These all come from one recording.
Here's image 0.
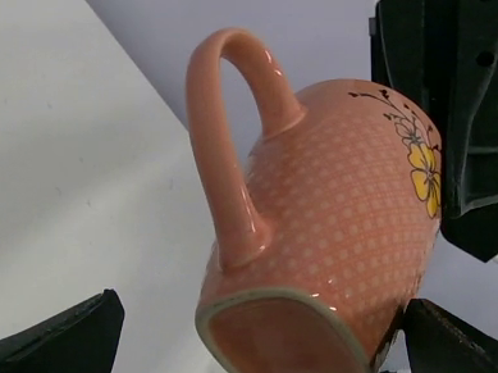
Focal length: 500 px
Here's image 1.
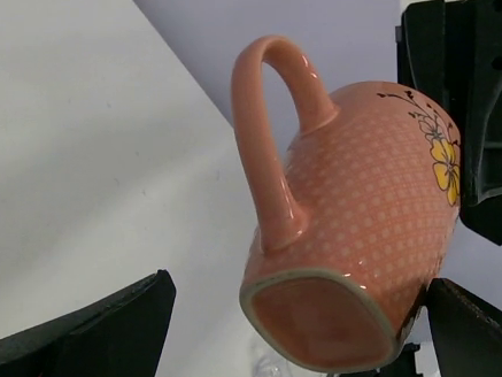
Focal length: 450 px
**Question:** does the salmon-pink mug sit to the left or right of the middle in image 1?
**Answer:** right

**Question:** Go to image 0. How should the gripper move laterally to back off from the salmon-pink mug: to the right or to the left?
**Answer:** left

